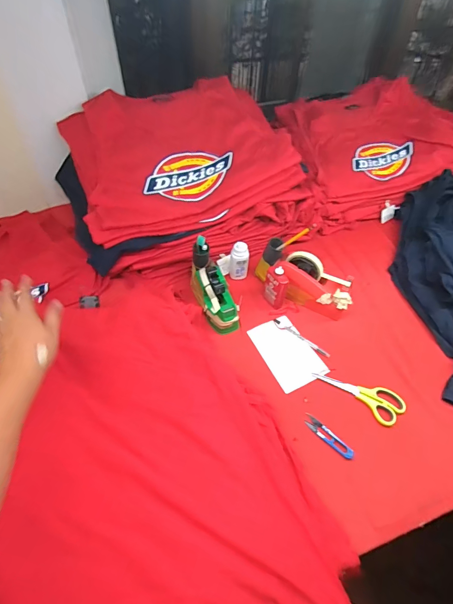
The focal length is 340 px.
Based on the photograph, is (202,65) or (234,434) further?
(202,65)

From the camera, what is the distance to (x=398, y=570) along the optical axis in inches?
48.43

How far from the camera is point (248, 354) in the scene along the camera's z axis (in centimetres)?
73.5

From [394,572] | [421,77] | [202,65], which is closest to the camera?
[394,572]

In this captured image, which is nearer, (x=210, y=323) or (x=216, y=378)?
(x=216, y=378)

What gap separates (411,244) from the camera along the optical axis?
89.4cm

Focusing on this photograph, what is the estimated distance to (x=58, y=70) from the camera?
87.3 centimetres

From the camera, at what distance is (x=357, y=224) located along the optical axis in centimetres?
101.1

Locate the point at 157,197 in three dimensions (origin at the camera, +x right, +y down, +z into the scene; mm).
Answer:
(-169, -253, 835)

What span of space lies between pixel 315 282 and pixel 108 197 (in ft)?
1.710

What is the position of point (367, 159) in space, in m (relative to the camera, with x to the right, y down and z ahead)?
(0.422, -0.426, 1.028)

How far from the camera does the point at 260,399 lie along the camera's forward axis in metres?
0.640

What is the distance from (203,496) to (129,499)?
4.46 inches

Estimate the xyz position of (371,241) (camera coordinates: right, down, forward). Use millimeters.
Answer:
(412, -171, 975)

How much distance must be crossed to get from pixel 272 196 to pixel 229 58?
103.5 centimetres

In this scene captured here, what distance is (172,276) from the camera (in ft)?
2.890

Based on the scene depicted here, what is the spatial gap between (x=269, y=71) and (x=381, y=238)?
3.535 ft

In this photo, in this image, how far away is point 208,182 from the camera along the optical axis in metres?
0.858

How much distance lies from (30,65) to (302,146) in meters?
0.717

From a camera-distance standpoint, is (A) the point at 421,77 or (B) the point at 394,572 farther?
(A) the point at 421,77

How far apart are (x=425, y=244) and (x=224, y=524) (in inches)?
30.79

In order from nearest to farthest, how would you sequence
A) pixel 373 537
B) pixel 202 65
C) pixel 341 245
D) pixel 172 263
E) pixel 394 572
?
pixel 373 537 → pixel 172 263 → pixel 341 245 → pixel 394 572 → pixel 202 65

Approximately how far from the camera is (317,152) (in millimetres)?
1006
